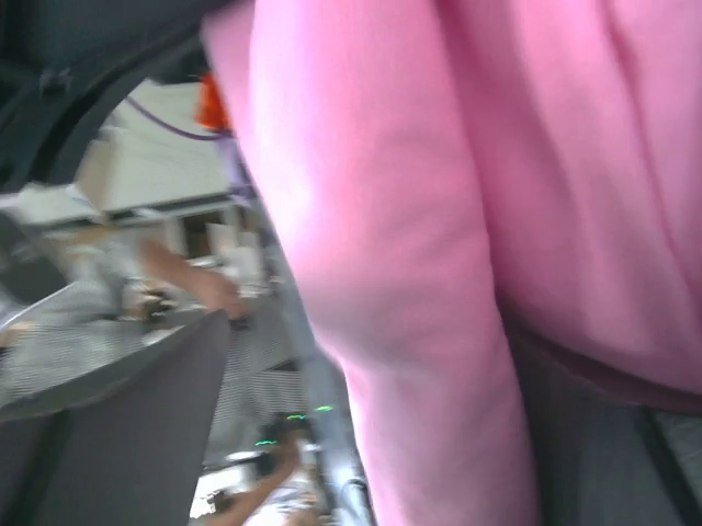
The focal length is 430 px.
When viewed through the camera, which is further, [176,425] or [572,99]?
[176,425]

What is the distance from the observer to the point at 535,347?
10.2 centimetres

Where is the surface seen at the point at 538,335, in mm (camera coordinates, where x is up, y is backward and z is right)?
(-17, -107, 46)

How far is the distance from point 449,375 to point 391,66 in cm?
6.5

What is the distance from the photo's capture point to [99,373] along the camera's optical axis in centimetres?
8.8

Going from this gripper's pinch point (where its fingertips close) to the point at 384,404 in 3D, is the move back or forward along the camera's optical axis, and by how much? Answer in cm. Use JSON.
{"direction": "back", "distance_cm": 5.1}

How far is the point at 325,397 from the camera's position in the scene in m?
0.602

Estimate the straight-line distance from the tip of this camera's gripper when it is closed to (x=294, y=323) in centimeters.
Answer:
68.3

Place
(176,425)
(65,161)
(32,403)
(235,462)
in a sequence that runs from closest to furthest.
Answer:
(32,403) → (176,425) → (65,161) → (235,462)

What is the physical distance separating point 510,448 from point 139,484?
0.080m

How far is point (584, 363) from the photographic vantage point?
0.093 metres

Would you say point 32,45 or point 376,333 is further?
point 32,45

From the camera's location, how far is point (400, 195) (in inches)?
3.46

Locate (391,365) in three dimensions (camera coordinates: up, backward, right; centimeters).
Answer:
(-2.1, -9.4, 0.8)

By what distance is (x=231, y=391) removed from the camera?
39.65 inches

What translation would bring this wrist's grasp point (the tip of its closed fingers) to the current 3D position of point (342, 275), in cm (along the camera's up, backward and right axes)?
(1.6, 6.0, -0.1)

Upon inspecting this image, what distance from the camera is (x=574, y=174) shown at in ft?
0.285

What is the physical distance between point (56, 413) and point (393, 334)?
0.061 metres

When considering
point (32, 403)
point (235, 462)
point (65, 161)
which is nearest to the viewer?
point (32, 403)

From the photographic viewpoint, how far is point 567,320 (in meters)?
0.099

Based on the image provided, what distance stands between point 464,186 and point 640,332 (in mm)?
47

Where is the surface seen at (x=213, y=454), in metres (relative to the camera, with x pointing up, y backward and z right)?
(-0.418, -0.946, -0.317)

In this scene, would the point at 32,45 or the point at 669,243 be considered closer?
the point at 669,243

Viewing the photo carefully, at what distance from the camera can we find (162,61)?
0.149 metres

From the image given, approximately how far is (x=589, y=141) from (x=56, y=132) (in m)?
0.158

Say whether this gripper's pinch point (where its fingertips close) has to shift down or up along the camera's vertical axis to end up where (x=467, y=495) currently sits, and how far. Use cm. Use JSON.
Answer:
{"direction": "down", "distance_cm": 3.4}
